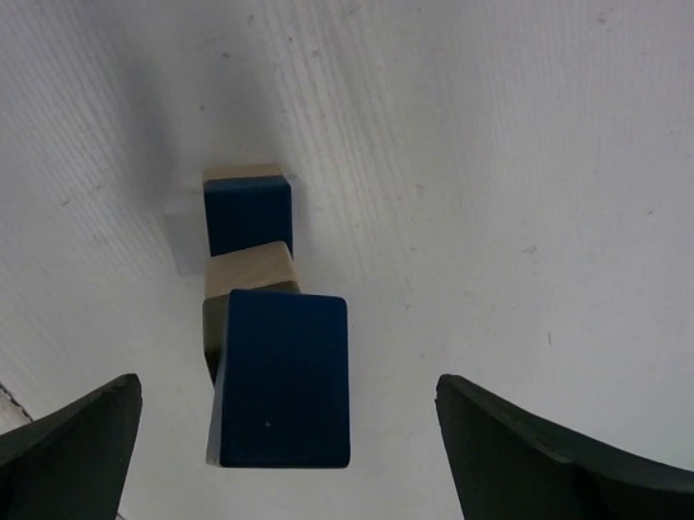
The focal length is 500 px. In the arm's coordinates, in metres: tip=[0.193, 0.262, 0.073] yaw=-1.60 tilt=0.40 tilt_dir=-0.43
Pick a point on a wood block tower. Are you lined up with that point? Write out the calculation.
Wood block tower: at (277, 369)
Spot straight below the gripper: (263, 257)
Offset right in the picture ≈ -0.008 m (as if seen from straight overhead; perspective puts the point's pixel right of the landing spot)
Offset up in the picture ≈ 0.023 m (as if seen from straight overhead; perspective puts the point's pixel below the landing spot)
Picture right, in the arm's axes = (cos(yaw), sin(yaw)) = (cos(-1.60), sin(-1.60)) = (-0.029, -1.000)
Picture up, in the arm's axes = (-sin(yaw), cos(yaw)) = (1.000, -0.029)
Move = offset right × picture right + offset up × picture up = -0.008 × (-0.029, -1.000) + 0.023 × (1.000, -0.029) = (0.023, 0.007) m
Goal = tip + move = (0.193, 0.262) + (0.023, 0.007) = (0.216, 0.269) m
Length of the move = √(0.023² + 0.007²) = 0.024 m
Lined up (within 0.02 m)? 0.024 ≥ 0.02, so no
